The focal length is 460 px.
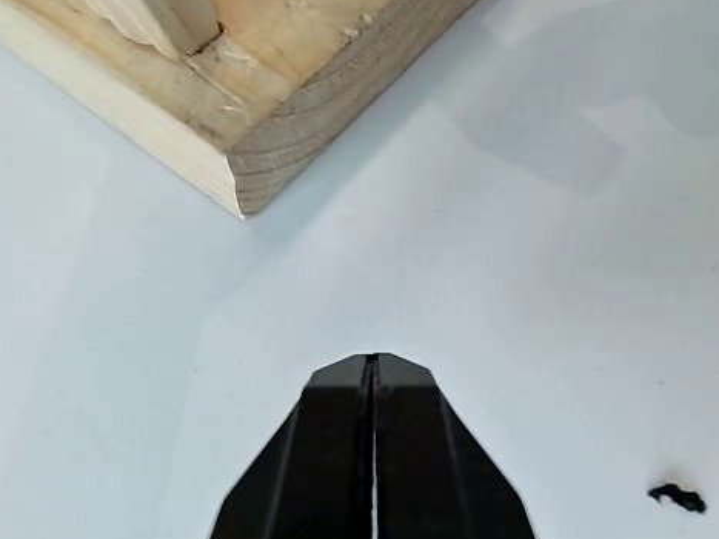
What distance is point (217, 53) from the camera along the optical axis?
0.17 meters

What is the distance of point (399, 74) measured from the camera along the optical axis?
173 mm

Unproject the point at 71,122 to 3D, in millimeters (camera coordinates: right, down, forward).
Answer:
(-102, -51, 178)

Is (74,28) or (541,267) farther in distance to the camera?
(74,28)

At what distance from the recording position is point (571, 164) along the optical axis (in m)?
0.15

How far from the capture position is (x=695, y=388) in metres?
0.11

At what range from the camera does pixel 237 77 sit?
16.0cm

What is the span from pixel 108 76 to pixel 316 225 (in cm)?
7.5

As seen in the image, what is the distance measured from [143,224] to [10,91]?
8.8 cm

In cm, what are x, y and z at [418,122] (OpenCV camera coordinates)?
(1.9, -4.7, 16.2)

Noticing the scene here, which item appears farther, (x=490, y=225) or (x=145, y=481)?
(x=490, y=225)

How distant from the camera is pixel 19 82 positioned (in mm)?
190

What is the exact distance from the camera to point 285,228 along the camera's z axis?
0.489 ft

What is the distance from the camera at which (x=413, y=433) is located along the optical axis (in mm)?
65

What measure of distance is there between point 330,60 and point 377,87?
24 millimetres

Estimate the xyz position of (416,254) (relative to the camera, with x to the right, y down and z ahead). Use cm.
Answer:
(1.7, -0.4, 14.0)

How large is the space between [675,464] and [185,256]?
14.4 centimetres

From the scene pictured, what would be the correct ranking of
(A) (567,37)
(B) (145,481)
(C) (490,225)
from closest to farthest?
(B) (145,481)
(C) (490,225)
(A) (567,37)

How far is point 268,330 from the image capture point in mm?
131

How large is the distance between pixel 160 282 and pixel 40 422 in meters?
0.05

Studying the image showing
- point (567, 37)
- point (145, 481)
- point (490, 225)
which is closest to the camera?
point (145, 481)
